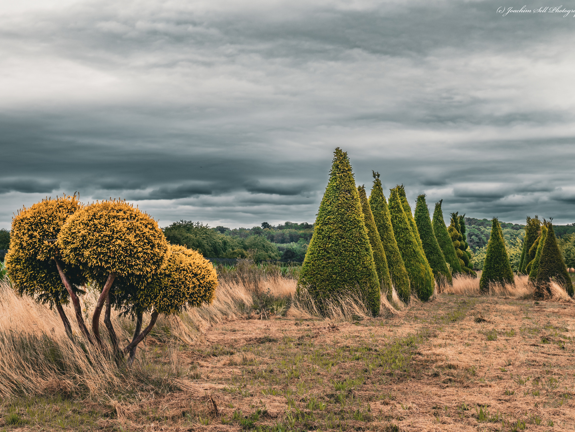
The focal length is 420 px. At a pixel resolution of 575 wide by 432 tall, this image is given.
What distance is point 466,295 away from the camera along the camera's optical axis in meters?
19.6

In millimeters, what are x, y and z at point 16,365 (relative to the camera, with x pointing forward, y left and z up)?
(5444, 3598, -1979)

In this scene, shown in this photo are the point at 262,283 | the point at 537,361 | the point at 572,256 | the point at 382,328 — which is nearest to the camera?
the point at 537,361

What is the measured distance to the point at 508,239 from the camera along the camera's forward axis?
7816cm

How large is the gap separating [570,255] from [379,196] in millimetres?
46796

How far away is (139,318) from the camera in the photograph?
18.9 feet

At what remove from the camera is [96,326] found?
540 centimetres

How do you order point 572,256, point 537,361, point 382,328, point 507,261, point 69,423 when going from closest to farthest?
point 69,423 → point 537,361 → point 382,328 → point 507,261 → point 572,256

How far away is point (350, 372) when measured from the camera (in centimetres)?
654

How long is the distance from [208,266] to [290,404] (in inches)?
85.3

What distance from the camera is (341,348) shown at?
7.98m

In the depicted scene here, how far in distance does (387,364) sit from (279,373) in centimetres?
185

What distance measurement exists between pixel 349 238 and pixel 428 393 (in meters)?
6.15

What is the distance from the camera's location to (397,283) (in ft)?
46.3

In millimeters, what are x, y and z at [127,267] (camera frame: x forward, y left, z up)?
(5026, 1951, -626)

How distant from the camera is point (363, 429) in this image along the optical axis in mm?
4468

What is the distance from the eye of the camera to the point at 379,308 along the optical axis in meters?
11.7

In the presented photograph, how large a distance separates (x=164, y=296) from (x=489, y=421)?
418cm

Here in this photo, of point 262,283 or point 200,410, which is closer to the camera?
point 200,410

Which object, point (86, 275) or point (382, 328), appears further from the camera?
point (382, 328)

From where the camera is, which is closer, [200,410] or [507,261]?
[200,410]

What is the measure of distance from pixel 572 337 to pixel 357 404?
6907 millimetres

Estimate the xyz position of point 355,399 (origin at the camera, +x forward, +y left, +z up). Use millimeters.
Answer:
(5322, -869, -2335)
